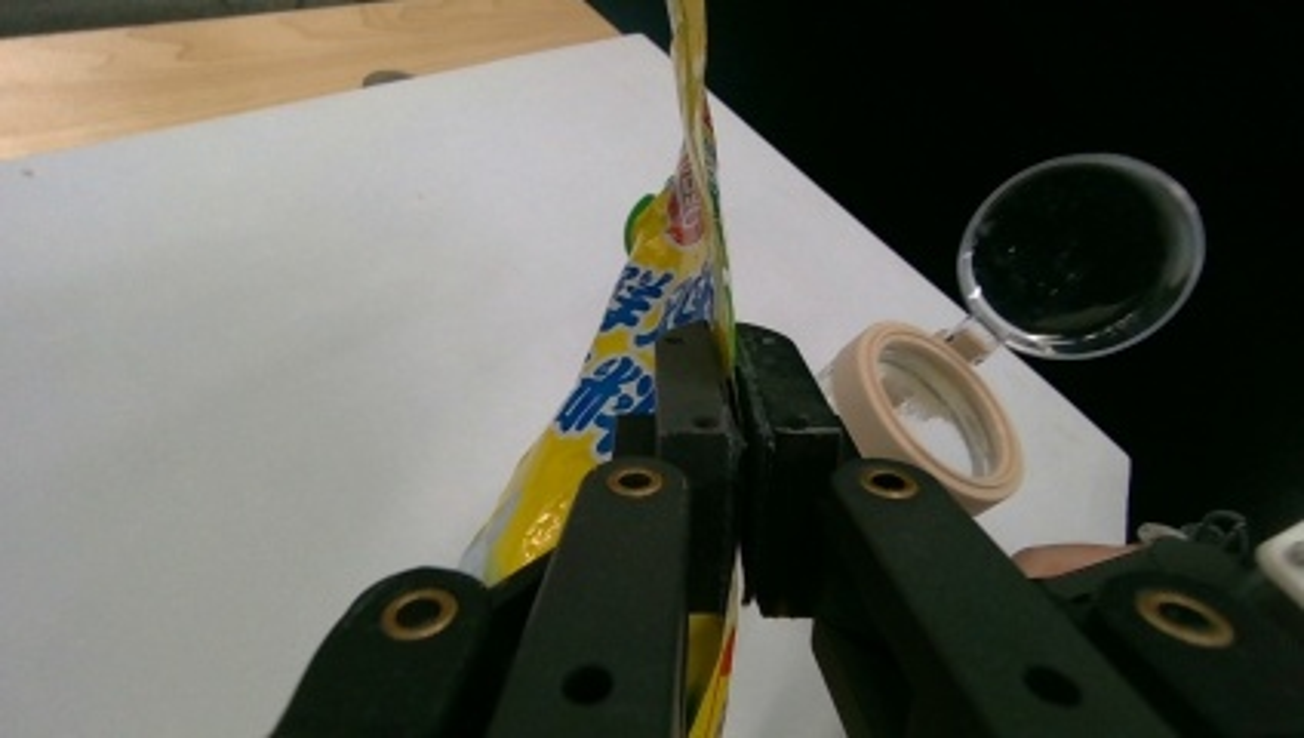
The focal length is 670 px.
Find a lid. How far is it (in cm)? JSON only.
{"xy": [1084, 235], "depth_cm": 25.7}
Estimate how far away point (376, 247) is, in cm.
29.5
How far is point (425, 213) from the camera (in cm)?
32.0
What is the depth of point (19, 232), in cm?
22.9
